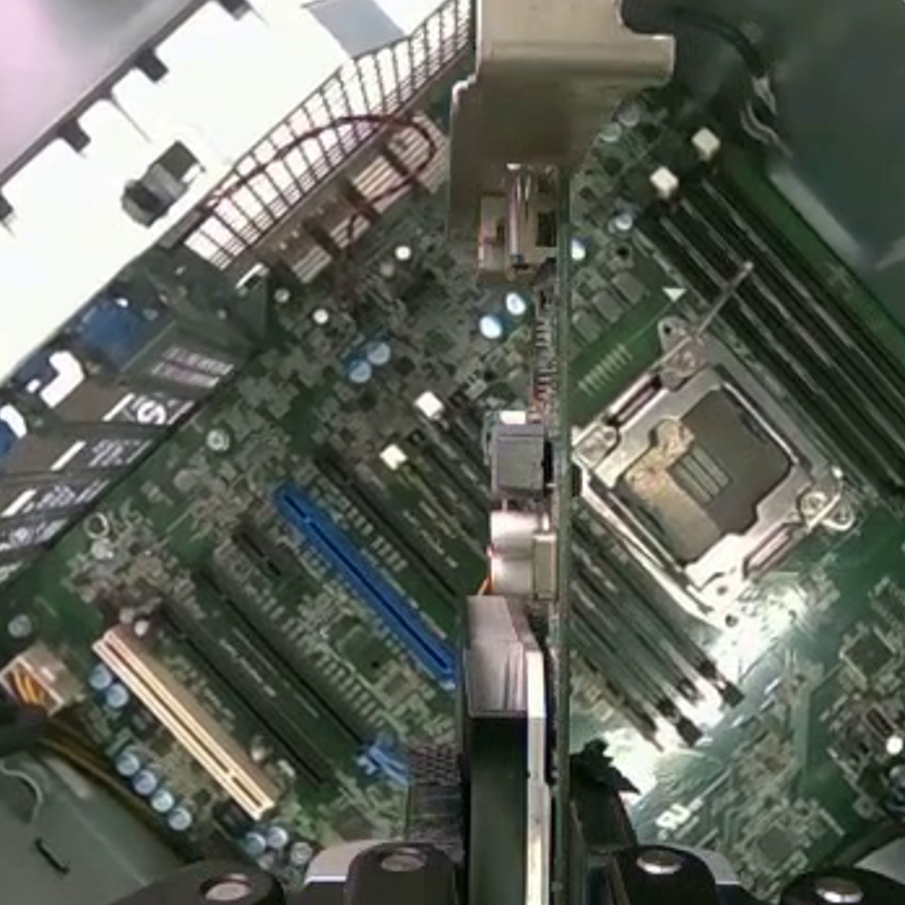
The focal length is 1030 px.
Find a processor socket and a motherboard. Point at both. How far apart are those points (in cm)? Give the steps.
Processor socket: pixel (711, 482), depth ≈ 37.3 cm
Motherboard: pixel (820, 573), depth ≈ 37.6 cm
Difference in the image plane ≈ 5.3 cm
Depth difference = 37.6 - 37.3 = 0.3 cm
Straight-line distance = √(difference in the image plane² + depth difference²) = √(5.3² + 0.3²) = 5.3 cm
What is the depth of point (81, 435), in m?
0.30
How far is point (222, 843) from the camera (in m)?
0.37
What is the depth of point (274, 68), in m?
0.22
